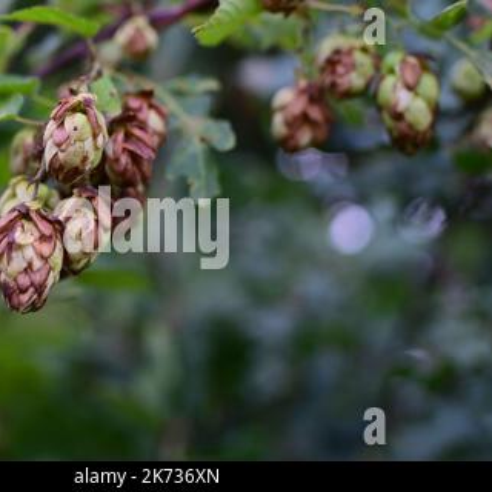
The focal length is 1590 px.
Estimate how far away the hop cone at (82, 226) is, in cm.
47.6
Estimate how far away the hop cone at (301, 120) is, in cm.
56.0
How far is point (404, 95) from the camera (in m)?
0.529
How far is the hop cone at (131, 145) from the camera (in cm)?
50.5
